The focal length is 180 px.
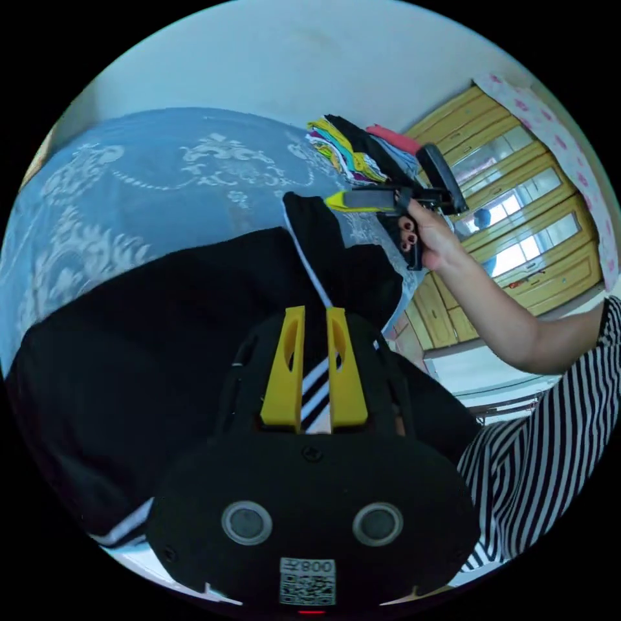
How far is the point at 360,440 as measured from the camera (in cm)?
5.0

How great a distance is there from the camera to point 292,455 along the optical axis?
0.05 metres

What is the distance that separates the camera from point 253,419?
0.06 metres

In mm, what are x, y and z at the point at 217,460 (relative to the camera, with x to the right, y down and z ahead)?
(-31, 46, 42)

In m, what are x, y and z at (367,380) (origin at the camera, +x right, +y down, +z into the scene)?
(0.023, 0.028, 0.076)

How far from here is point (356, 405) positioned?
0.220 ft

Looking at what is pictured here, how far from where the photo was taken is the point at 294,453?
4.7 centimetres

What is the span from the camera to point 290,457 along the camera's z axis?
1.79 inches

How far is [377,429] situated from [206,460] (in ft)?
0.20

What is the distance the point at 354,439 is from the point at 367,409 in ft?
0.06

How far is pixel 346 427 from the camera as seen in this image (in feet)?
0.20

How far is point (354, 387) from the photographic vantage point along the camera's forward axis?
7.4 centimetres

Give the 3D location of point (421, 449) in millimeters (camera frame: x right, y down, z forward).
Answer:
(35, 44, 45)

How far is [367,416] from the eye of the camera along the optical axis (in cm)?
6.3
